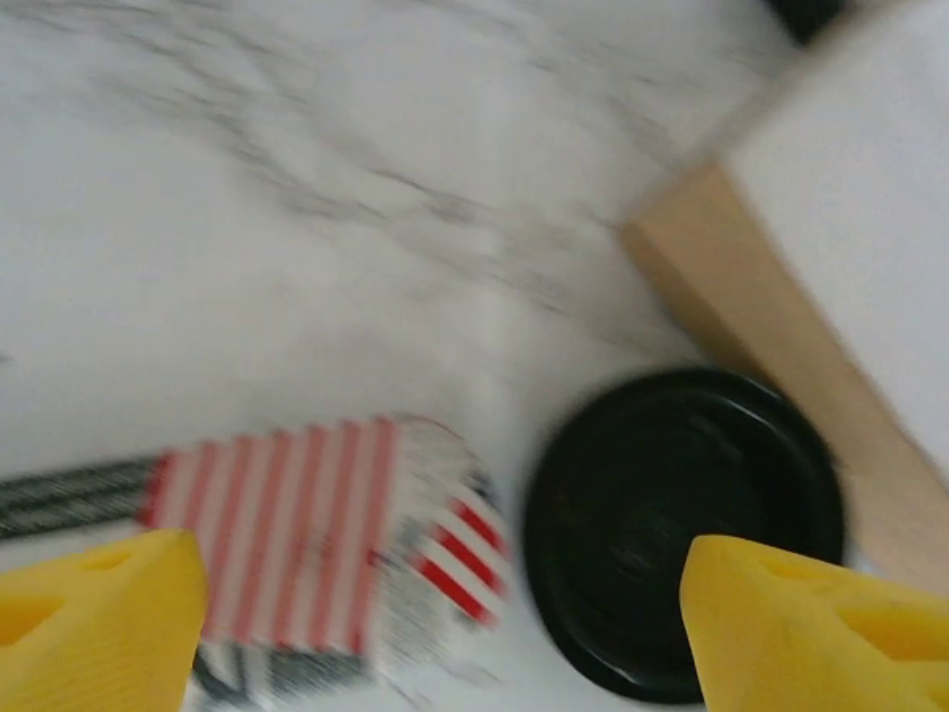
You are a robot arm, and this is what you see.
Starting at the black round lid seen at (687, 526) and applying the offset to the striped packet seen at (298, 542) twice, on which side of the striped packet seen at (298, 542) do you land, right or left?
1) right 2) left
2

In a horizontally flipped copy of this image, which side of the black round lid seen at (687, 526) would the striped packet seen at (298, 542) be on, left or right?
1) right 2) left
1

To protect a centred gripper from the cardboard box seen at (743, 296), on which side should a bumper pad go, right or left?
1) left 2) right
2

